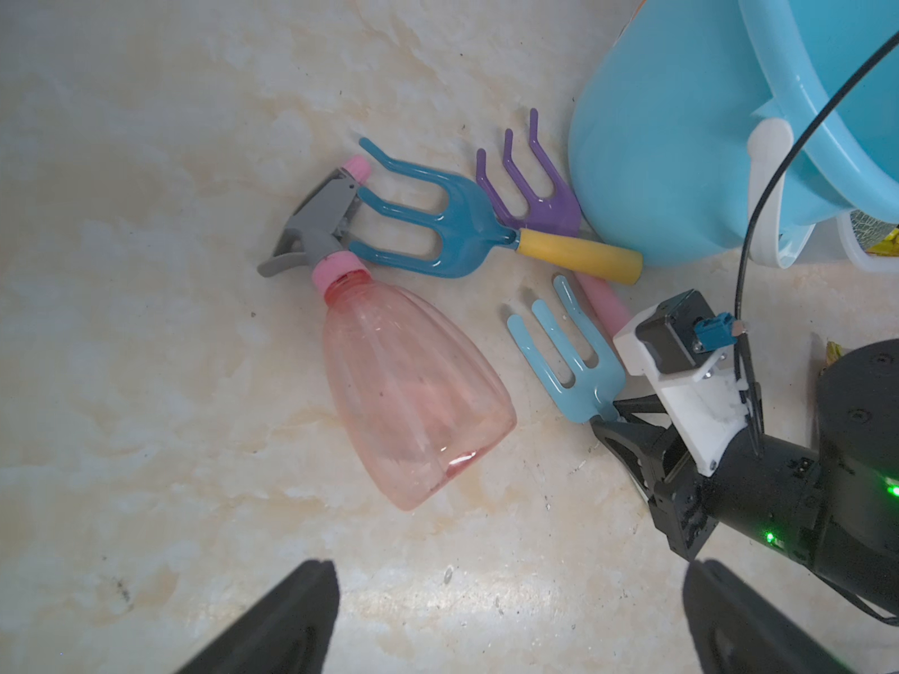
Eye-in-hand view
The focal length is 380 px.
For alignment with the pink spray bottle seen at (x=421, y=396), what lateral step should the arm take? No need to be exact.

4 centimetres left.

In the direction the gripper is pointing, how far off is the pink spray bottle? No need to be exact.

9 centimetres.

